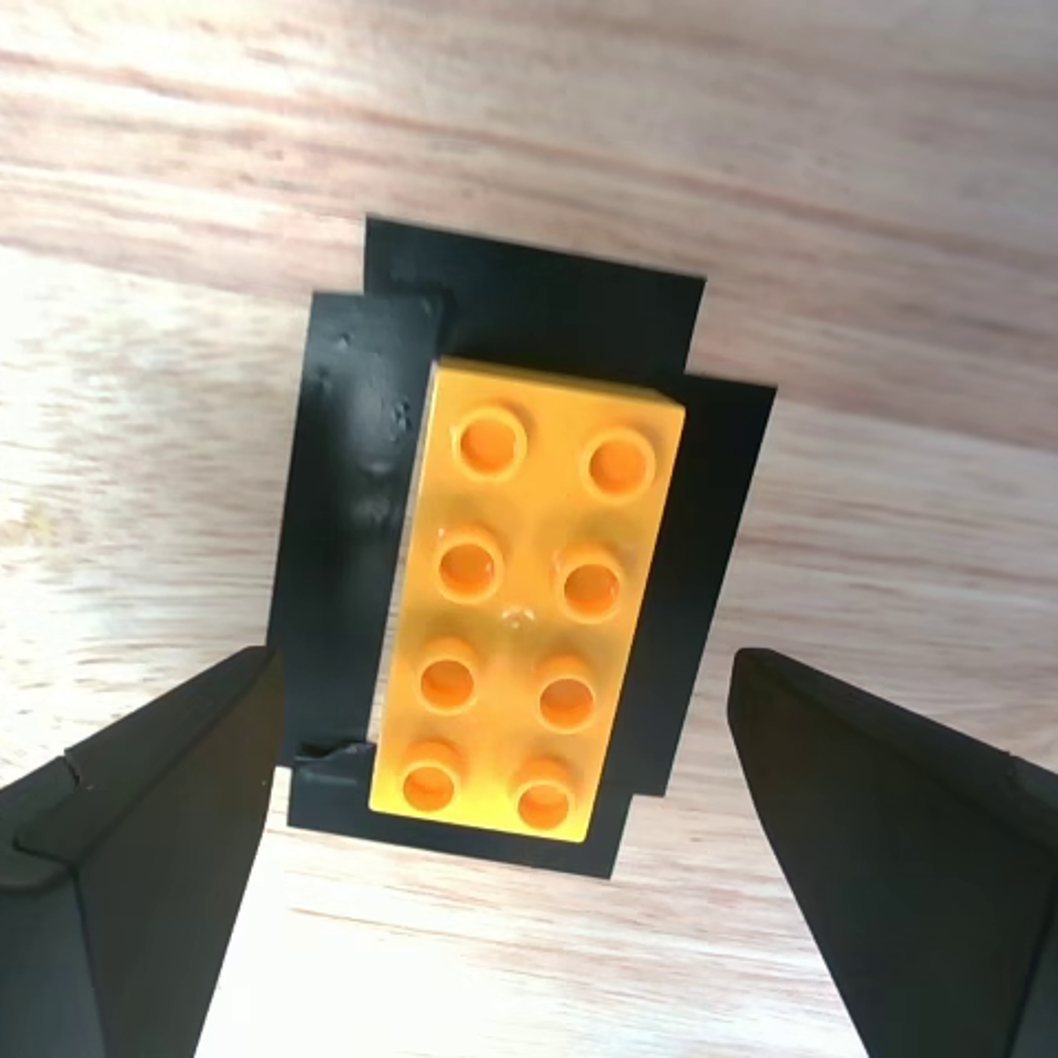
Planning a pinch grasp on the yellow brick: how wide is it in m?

0.032

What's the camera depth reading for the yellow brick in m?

0.119

